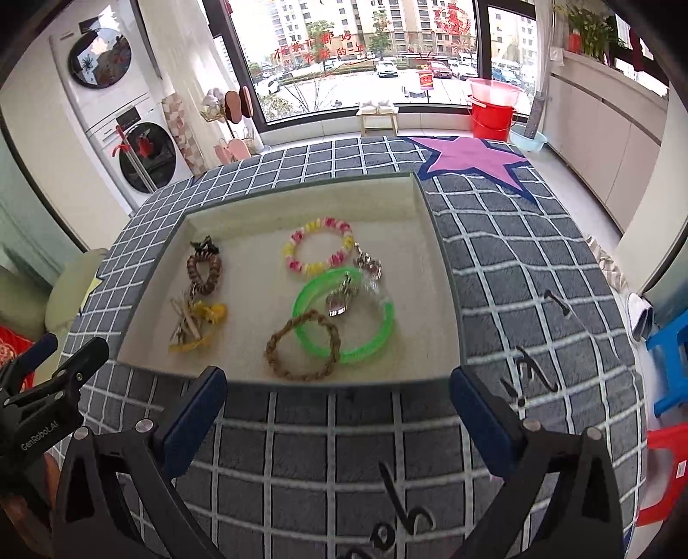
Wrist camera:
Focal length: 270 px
depth reading for the shallow white tray seen at (301, 198):
277 mm
lens-to-pink star seen at (469, 159) distance:
314 mm
closer: the black clip seen at (206, 245) or the yellow hair clip seen at (198, 320):
The yellow hair clip
foreground pick, pixel (114, 253) vs pixel (411, 224):
Pixel (411, 224)
pixel (415, 165) depth estimate:
316 mm
pixel (432, 283) camera depth:
207 mm
pixel (521, 269) camera distance:
191 mm
pixel (464, 94) depth from viewpoint:
1368 mm
